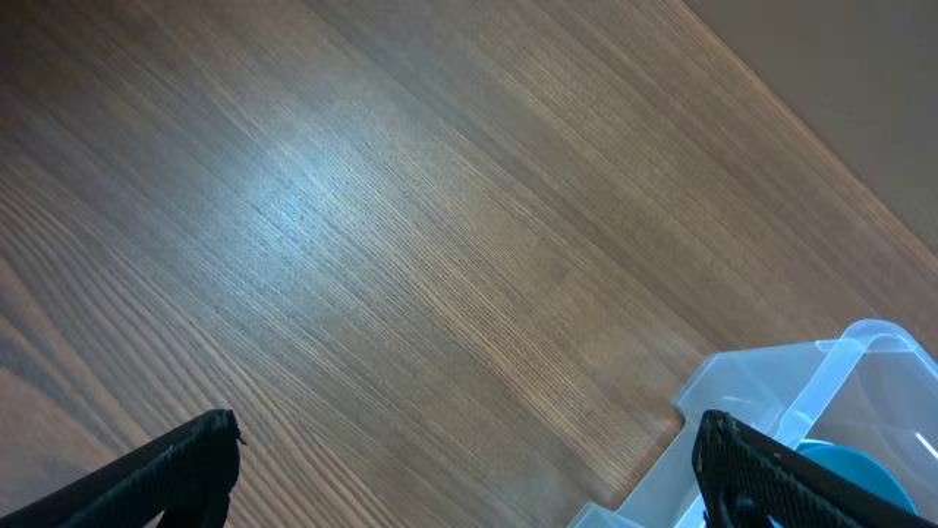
- jaw tip to the container located at [799, 396] distance (meters): 0.247
